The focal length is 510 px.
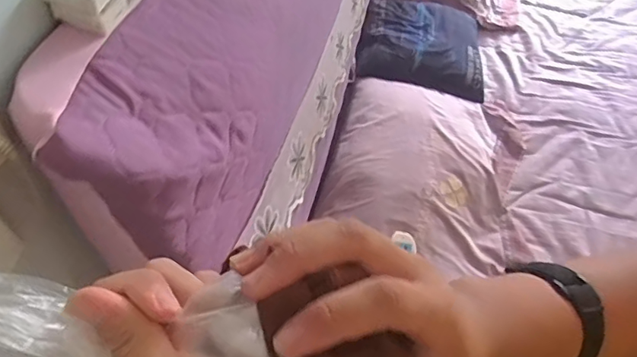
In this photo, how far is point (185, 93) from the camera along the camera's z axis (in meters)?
0.553

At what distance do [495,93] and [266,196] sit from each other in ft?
2.950

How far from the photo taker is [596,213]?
3.955 ft

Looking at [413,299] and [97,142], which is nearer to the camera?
[413,299]

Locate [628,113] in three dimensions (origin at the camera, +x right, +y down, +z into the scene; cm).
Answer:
(83.4, -17.6, 139.9)

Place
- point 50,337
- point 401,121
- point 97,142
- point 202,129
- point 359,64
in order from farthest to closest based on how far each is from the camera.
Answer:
point 359,64 → point 401,121 → point 202,129 → point 97,142 → point 50,337

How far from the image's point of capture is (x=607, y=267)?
38.5 centimetres

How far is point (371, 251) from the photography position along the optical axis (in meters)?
0.230

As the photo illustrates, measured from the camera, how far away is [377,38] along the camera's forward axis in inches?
55.49

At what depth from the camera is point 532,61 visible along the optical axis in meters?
1.507

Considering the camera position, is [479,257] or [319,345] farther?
[479,257]

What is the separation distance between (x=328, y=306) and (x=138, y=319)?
78mm

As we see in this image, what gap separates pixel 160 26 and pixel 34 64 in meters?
0.140

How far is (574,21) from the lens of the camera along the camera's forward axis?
1620mm

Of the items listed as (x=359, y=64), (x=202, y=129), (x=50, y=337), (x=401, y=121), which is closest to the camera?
(x=50, y=337)

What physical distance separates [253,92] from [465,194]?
63.9cm

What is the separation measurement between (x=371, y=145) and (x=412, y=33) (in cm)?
43.4

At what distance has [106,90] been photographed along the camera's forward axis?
18.92 inches

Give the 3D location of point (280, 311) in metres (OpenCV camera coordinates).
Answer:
(-0.016, 0.055, 0.214)

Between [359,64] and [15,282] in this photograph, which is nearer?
[15,282]

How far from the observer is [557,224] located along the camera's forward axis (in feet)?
3.870

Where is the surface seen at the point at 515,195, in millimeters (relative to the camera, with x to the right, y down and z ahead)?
(467, 40, 1229)
